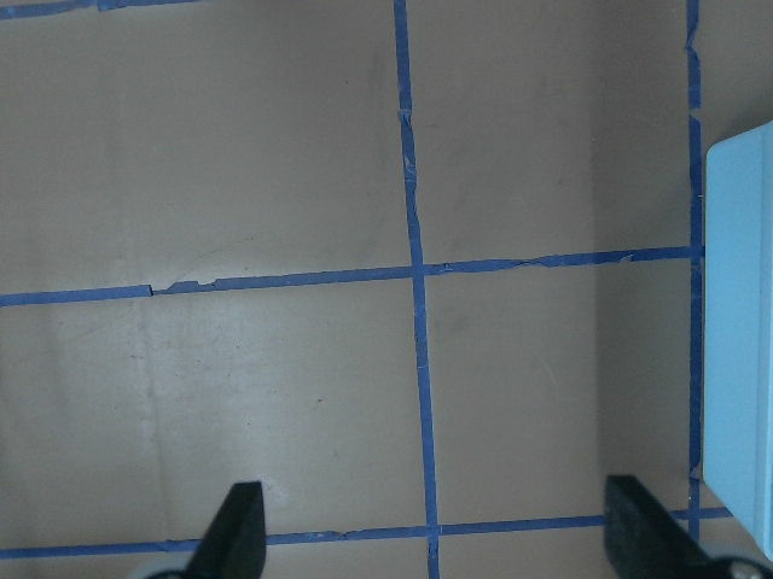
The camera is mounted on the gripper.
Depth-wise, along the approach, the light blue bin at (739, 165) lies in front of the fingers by 28.2 cm.
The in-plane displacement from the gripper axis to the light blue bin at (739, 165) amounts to 25.4 cm right and 12.2 cm up.
